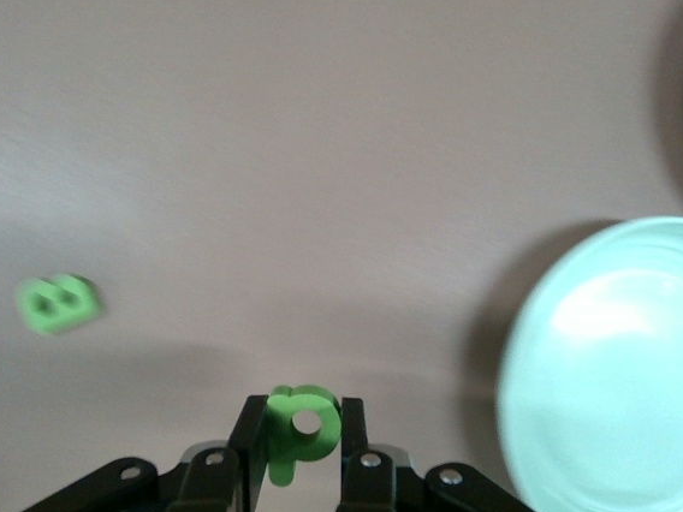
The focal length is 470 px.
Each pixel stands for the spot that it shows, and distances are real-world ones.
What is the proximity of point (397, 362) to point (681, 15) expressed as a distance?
277 mm

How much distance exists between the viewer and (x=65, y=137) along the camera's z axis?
0.236 metres

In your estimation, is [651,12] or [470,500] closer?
[470,500]

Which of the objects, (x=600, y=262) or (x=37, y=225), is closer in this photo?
(x=37, y=225)

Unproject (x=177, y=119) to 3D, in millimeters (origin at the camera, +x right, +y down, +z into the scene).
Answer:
(-87, -72, 245)

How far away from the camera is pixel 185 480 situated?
109 mm

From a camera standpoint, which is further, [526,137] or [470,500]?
[526,137]

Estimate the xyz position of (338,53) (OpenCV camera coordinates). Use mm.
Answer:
(-2, -112, 259)

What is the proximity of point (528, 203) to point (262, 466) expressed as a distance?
0.209m

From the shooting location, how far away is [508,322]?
0.270 meters

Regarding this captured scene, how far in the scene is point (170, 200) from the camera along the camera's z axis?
9.56 inches

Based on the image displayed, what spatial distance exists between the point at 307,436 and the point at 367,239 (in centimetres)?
12.6

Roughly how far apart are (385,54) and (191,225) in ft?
0.469

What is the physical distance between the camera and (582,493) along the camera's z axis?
0.875 feet

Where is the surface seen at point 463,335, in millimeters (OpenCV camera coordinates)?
(69, 46, 265)

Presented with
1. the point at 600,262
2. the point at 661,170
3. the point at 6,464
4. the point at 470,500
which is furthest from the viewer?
the point at 661,170

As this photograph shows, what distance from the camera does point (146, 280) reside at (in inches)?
9.44

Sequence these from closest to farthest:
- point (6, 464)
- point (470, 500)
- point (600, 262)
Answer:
1. point (470, 500)
2. point (6, 464)
3. point (600, 262)

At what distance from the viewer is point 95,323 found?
0.236 m

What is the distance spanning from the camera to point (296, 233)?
25.2cm

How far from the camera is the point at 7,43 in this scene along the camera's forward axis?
0.764 feet

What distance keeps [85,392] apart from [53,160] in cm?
12.0

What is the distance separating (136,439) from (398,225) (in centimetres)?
17.9
